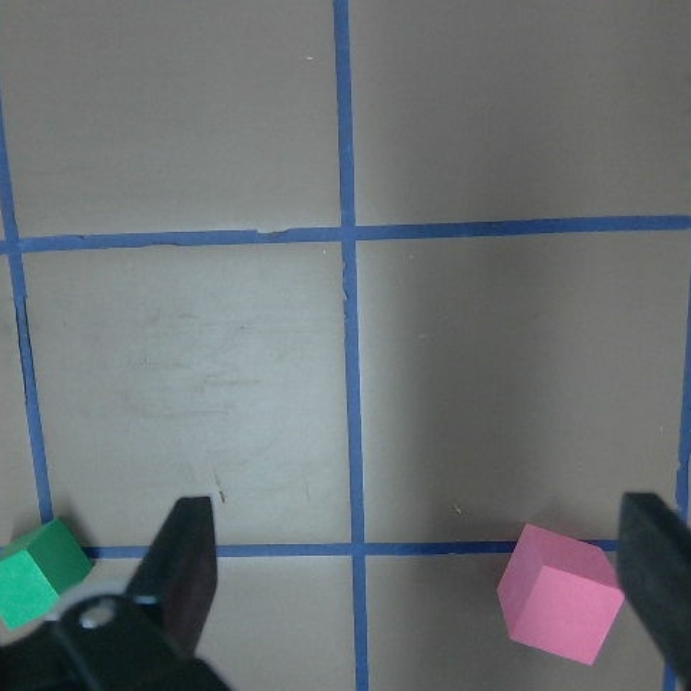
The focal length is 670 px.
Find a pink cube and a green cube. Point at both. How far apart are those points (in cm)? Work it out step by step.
Pink cube: at (562, 598), depth ≈ 44.5 cm
Green cube: at (43, 562), depth ≈ 47.6 cm
Gap in the image plane ≈ 35.8 cm
Depth gap = 47.6 − 44.5 = 3.1 cm
Distance = √(gap in the image plane² + depth gap²) = √(35.8² + 3.1²) = 35.9 cm
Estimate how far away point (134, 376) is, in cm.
49.2
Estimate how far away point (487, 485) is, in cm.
49.8
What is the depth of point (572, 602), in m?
0.445
